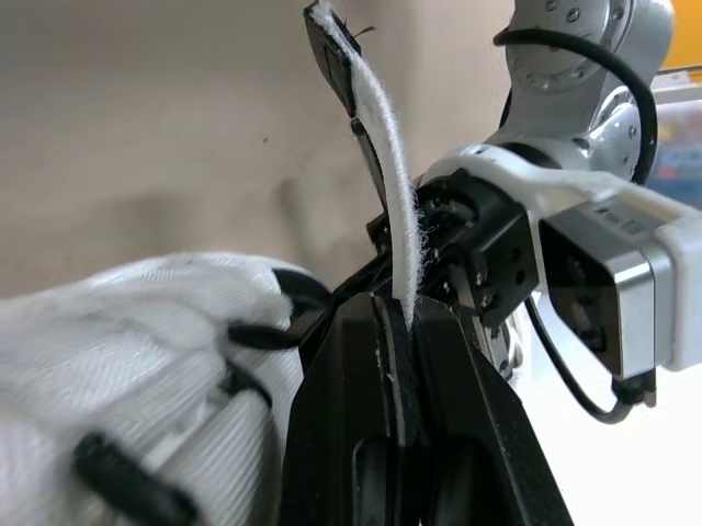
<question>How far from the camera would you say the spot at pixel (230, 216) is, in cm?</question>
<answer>The depth is 15.2 cm.</answer>
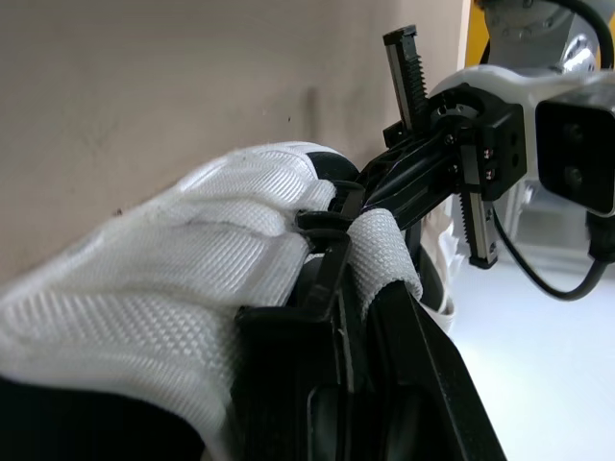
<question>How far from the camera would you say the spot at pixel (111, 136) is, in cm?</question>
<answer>The depth is 9.1 cm.</answer>
